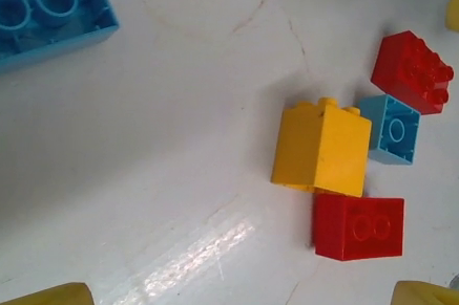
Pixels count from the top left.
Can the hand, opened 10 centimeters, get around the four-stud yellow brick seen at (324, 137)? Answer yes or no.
yes
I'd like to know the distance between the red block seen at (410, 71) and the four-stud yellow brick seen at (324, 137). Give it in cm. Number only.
8.9
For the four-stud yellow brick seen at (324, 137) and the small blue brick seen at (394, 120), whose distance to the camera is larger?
small blue brick
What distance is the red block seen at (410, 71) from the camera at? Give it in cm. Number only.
23.7
